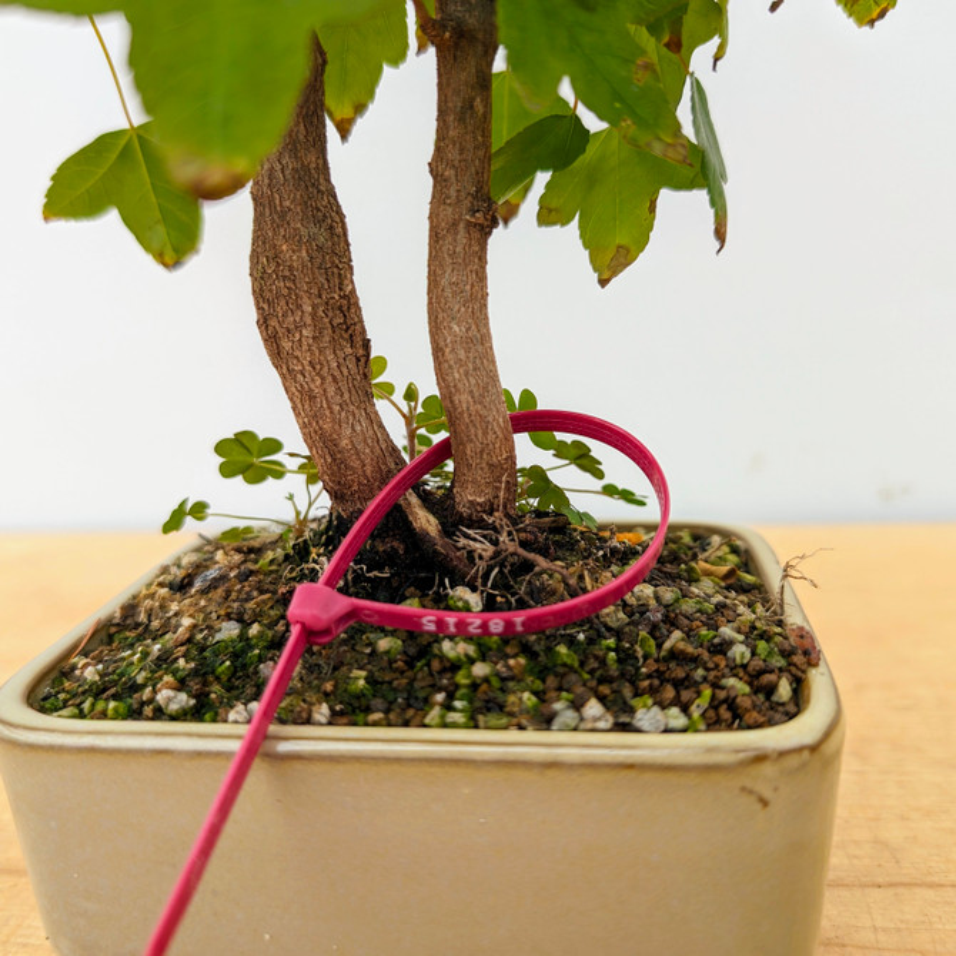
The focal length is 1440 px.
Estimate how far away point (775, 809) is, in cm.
27.0
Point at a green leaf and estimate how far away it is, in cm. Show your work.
Position in the image: (709, 159)
Edges: (695, 76), (722, 247)
Span in pixels = sqrt((722 - 695)^2 + (247 - 76)^2) = 173 px
Physical span: about 3.5 cm
Depth = focal length * physical span / span in pixels = 1440 * 3.5 / 173 = 29.1 cm
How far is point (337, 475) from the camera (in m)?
0.326
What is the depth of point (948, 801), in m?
0.399
